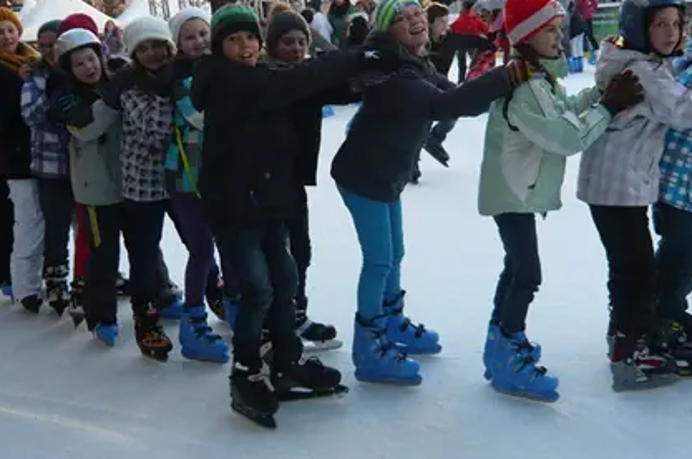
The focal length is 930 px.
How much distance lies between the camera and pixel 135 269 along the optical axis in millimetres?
3944

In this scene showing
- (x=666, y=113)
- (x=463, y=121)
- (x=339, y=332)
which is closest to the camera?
(x=666, y=113)

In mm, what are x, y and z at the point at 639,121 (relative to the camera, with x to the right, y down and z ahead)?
(959, -352, 3007)

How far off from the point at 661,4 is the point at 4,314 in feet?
11.6

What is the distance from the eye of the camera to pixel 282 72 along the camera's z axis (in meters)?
2.89

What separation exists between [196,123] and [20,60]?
4.77 feet

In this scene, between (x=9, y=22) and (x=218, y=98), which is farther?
(x=9, y=22)

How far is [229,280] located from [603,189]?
4.86ft

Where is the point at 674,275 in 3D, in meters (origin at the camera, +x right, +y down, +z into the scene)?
(1.14, 0.16, 3.23)

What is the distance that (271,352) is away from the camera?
3.42m

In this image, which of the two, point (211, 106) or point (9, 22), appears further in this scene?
point (9, 22)

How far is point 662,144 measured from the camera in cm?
305

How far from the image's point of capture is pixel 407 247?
5.31 meters

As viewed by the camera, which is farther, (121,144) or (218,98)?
(121,144)

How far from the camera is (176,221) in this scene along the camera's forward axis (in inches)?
163

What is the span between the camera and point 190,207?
3.66m

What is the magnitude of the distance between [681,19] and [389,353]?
1.51 m

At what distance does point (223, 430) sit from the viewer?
3.15m

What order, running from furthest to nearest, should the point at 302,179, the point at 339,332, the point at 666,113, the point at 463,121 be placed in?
the point at 463,121
the point at 339,332
the point at 302,179
the point at 666,113

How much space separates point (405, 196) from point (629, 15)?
12.5 ft

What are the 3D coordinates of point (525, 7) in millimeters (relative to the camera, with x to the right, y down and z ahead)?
(569, -705, 2914)

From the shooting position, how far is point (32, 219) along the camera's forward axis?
14.9 feet

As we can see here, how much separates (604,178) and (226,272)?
1483 millimetres
